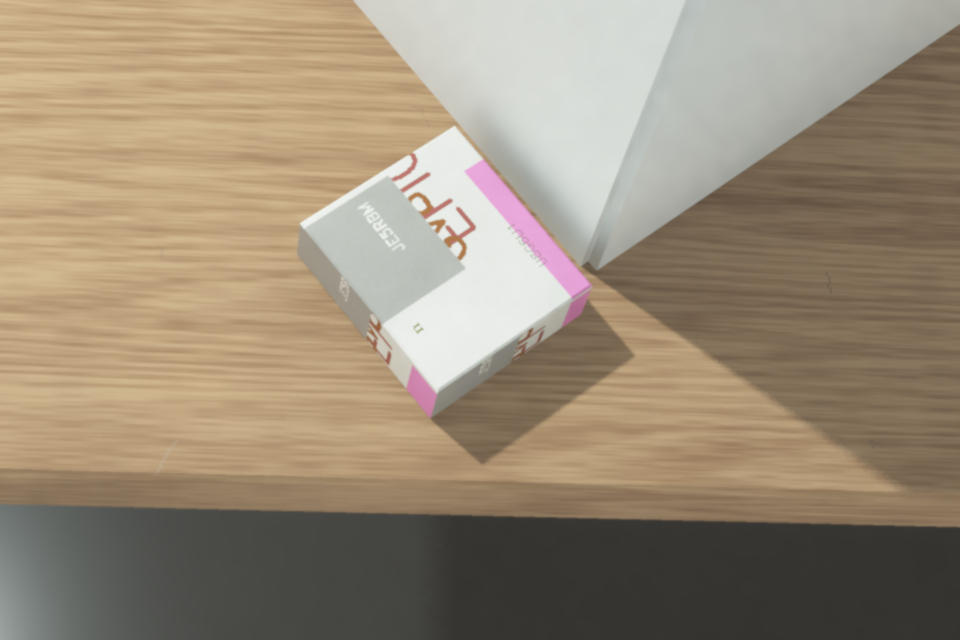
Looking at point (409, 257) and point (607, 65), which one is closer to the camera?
point (607, 65)

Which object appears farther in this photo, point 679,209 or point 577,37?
point 679,209

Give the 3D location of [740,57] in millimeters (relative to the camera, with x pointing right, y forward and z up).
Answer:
(78, 596, 78)

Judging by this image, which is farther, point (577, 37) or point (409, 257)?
point (409, 257)

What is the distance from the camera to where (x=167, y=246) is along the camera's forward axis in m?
0.67

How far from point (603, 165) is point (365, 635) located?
0.85 m

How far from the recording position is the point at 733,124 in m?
0.65

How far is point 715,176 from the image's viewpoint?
2.256 ft

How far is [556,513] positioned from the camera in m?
0.67

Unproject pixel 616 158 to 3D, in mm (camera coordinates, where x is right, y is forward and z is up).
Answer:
(42, 618, 50)

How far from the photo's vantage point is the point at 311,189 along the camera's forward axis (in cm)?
68.2

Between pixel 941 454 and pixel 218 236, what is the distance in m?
0.25

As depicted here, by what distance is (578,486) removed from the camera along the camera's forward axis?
650mm

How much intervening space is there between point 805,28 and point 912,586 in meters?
0.95

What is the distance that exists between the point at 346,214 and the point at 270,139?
5.3 centimetres

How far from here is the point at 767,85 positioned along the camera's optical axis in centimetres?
63.9

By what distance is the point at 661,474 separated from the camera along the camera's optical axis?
65.4 cm

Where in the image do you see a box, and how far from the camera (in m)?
[442,270], 0.649 m
